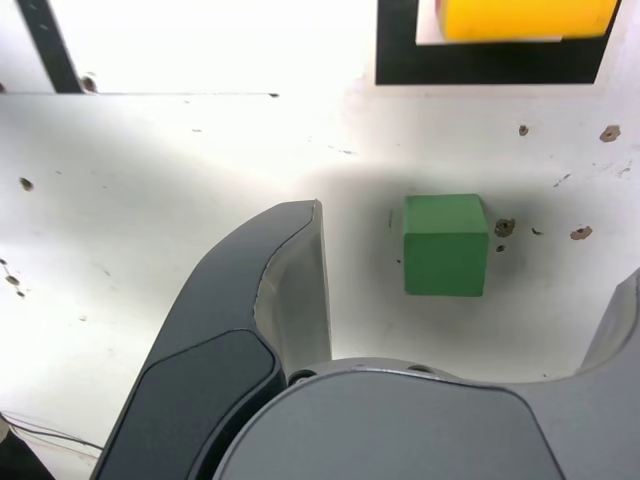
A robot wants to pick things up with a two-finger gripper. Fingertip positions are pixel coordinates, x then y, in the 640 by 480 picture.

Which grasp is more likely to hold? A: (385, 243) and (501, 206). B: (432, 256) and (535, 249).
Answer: A

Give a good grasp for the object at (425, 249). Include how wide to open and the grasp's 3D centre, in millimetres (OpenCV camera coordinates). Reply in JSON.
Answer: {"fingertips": [[384, 234], [500, 233]], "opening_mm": 62, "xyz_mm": [69, -4, 218]}

